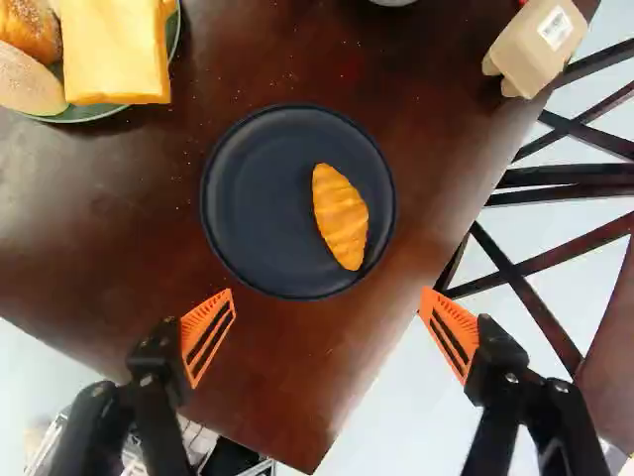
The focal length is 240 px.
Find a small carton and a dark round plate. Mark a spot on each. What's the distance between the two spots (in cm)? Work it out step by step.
Small carton: pixel (535, 45), depth ≈ 29.6 cm
Dark round plate: pixel (255, 270), depth ≈ 31.6 cm
Difference across the image ≈ 47.5 cm
Depth difference = 31.6 − 29.6 = 2.0 cm
Distance = √(difference across the image² + depth difference²) = √(47.5² + 2.0²) = 47.5 cm
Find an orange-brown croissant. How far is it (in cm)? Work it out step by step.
Location: (341, 215)
Opposite edges: (340, 175), (340, 265)
Size in the image = 265 − 175 = 90 px
Physical size ≈ 11.7 cm
Distance = focal length × physical size / size in the image = 240 × 11.7 / 90 = 31.2 cm
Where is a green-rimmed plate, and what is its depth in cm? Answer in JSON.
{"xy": [110, 112], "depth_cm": 27.1}
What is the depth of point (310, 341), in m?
0.341
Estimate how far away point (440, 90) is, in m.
0.350
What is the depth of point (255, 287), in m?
0.310
